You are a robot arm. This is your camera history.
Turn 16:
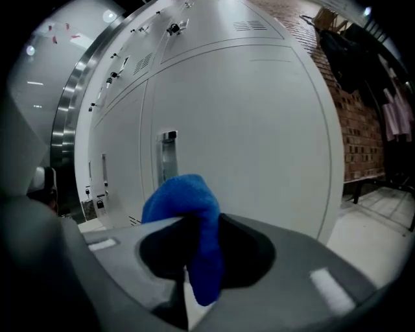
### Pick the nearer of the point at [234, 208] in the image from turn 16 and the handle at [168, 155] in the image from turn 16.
That's the point at [234, 208] in the image from turn 16.

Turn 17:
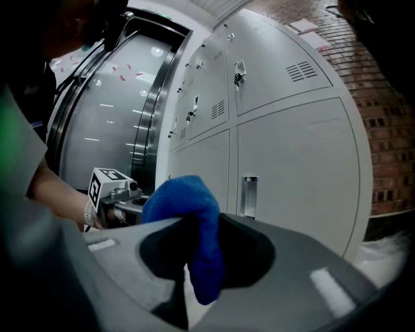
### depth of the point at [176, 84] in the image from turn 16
133 mm or so.

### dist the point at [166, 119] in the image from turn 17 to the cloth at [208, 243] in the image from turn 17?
About 885 mm, straight-line.

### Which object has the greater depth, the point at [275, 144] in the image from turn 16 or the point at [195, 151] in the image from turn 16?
The point at [195, 151] in the image from turn 16, by depth.

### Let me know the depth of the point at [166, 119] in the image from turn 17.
Looks like 750 mm.

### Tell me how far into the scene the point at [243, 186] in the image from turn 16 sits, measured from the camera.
About 109 mm.

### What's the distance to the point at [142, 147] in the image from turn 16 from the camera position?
Approximately 158 mm.

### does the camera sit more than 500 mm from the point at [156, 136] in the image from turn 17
Yes

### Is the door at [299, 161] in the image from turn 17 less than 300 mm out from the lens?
Yes

